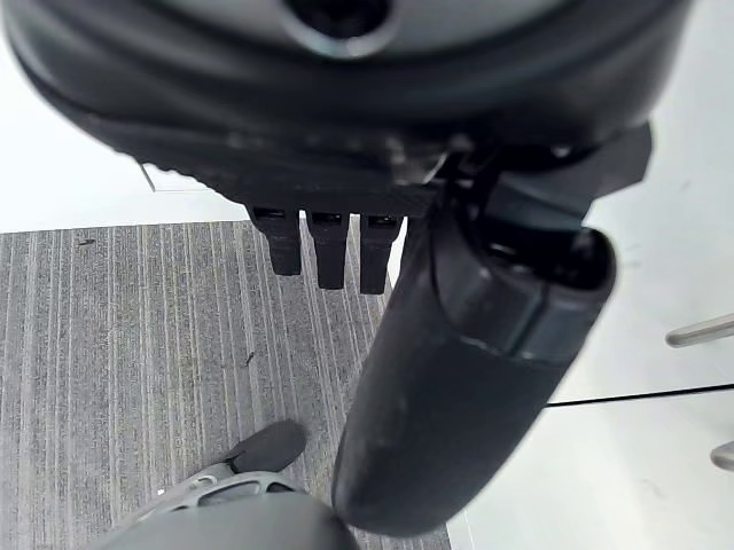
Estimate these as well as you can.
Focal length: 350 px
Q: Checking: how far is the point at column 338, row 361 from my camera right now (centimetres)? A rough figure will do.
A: approximately 60 cm
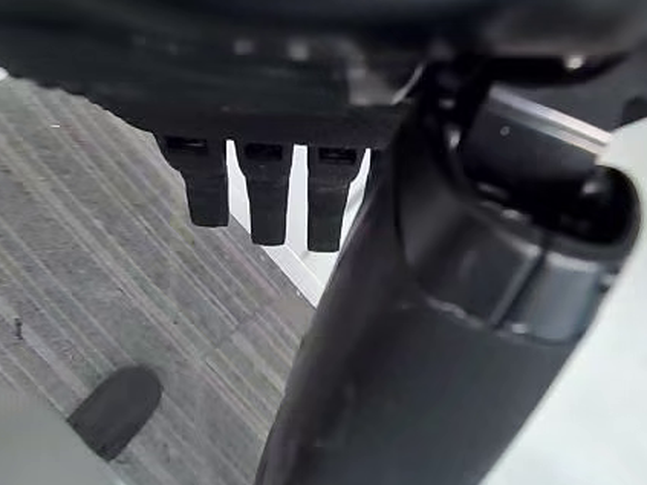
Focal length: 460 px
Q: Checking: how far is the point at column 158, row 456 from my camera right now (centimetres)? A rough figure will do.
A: approximately 58 cm
